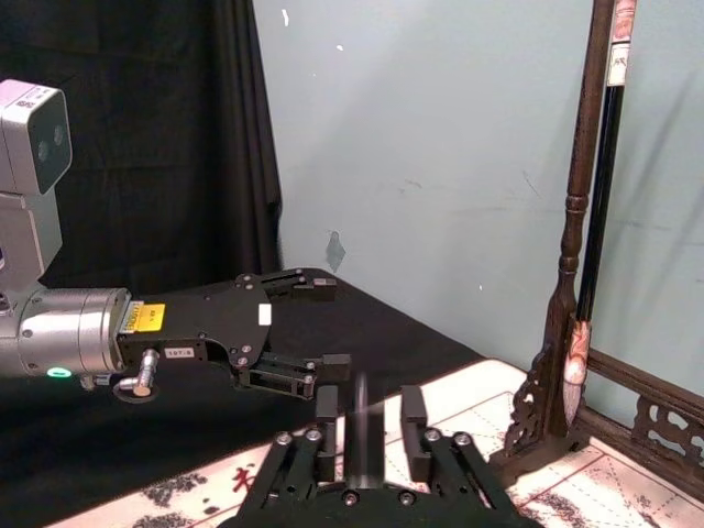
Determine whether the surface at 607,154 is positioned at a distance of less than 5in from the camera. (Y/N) N.
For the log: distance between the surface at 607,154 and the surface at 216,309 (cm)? 25.6cm.
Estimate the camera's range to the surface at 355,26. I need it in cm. 57.8cm.
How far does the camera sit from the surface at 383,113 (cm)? 56.7cm.
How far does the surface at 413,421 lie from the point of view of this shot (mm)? 145mm.
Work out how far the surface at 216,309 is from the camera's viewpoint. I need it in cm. 29.8cm.
